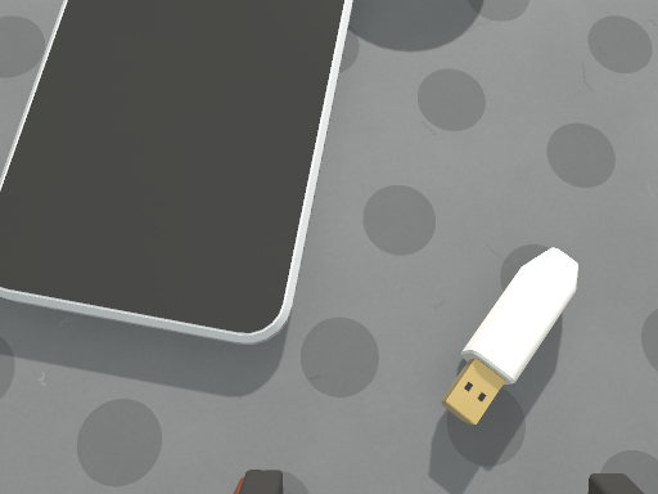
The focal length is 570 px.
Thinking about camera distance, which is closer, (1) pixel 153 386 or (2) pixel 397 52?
(1) pixel 153 386

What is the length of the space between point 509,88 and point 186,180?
0.089 metres

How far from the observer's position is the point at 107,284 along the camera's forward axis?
0.411 feet

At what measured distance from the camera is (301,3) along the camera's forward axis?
14.6cm

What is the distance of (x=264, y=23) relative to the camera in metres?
0.144

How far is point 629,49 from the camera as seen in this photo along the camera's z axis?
158 mm

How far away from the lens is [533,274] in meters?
0.128

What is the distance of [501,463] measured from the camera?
0.128 meters

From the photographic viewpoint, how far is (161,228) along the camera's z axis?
12.9 cm

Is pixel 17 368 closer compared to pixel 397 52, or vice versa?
pixel 17 368

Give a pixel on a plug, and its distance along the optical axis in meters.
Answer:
(512, 332), 0.124 meters

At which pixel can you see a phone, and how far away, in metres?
[172, 162], 0.133 metres

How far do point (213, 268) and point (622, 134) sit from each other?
11.3cm

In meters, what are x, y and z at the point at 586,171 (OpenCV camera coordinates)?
(0.067, -0.020, 0.148)

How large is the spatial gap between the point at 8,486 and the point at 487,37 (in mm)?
161

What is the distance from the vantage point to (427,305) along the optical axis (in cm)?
13.7

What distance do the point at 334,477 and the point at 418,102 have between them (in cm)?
9.6

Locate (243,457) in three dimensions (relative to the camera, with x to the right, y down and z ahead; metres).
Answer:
(-0.019, 0.047, 0.126)
